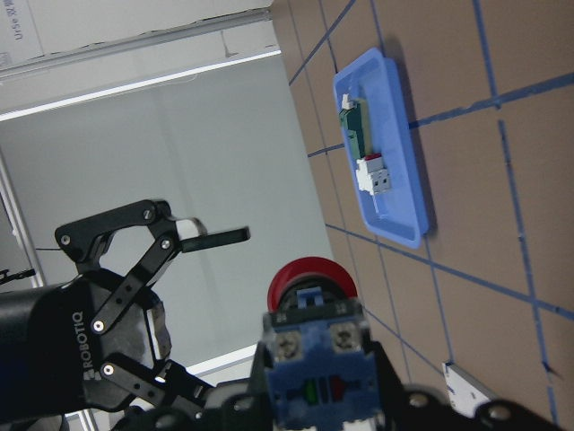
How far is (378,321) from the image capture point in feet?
3.79

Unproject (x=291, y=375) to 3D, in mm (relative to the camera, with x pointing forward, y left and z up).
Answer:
(112, 0, -44)

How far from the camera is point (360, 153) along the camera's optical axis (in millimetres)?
836

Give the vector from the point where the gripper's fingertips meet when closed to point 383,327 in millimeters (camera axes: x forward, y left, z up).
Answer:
(963, -236, -249)

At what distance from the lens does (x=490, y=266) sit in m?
0.56

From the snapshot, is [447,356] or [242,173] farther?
[242,173]

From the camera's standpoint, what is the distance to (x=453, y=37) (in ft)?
1.64

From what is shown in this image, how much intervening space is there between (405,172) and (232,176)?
181.4cm

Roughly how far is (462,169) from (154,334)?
467 mm

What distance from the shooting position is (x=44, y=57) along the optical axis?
47.92 inches

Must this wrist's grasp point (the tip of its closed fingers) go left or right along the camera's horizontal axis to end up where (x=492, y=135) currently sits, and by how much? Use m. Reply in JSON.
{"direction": "right", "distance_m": 0.223}

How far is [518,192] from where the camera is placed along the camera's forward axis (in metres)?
0.47

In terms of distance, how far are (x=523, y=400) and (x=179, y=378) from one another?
53.7cm

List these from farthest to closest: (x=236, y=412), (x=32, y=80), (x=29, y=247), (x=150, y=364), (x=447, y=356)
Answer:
(x=32, y=80) > (x=29, y=247) > (x=447, y=356) > (x=150, y=364) > (x=236, y=412)

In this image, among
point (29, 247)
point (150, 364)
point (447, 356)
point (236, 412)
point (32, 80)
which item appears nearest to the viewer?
point (236, 412)

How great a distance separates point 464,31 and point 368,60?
0.22 meters

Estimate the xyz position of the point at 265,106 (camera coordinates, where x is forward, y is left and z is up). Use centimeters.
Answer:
(238.8, 15.6, 61.3)

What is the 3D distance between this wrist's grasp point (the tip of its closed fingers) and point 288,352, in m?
0.05

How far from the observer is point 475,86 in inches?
19.15

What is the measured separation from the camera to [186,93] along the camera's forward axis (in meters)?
2.32

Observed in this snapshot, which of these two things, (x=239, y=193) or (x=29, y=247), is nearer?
(x=29, y=247)

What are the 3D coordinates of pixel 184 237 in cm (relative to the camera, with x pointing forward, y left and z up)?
(23.2, 6.0, -1.4)

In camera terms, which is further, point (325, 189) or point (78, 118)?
point (78, 118)

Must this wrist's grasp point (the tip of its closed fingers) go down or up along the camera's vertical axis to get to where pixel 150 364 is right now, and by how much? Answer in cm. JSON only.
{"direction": "down", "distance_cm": 2.4}

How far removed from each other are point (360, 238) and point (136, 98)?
5.636ft

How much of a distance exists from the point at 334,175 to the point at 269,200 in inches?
51.39

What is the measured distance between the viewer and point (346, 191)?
1.10m
